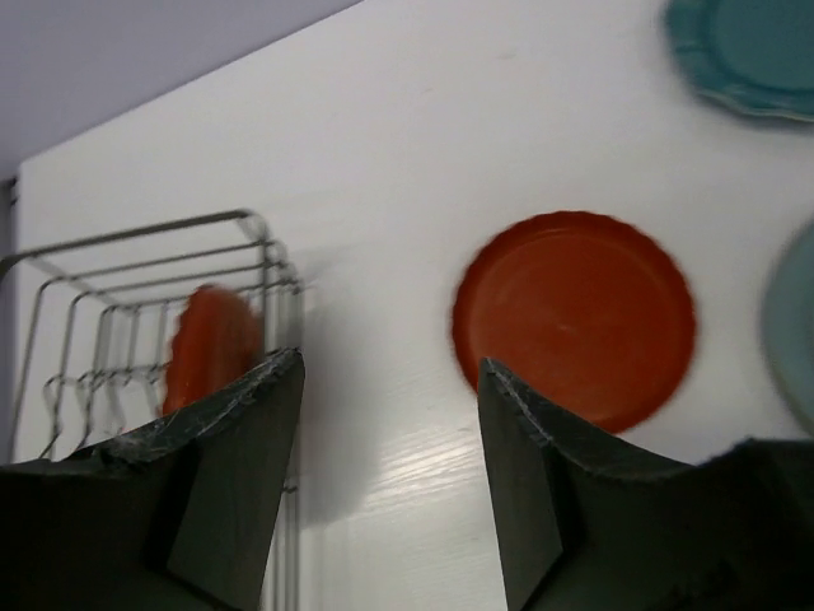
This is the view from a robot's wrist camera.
Direction to move the gripper sideways, toward the racked plate located at (x=210, y=344): left.
The photo shows the racked plate located at (x=210, y=344), relative to the scalloped plate located at (x=751, y=51), on the left.
Horizontally in the image, the racked plate located at (x=210, y=344) is, relative to the loose red plate located at (x=574, y=318), to the left.
If the loose red plate located at (x=574, y=318) were picked up and set down at the grey plate located at (x=795, y=325), it would have traveled across the image to the right.
Toward the loose red plate located at (x=574, y=318), the scalloped plate located at (x=751, y=51) must move in the image in this vertical direction: down.
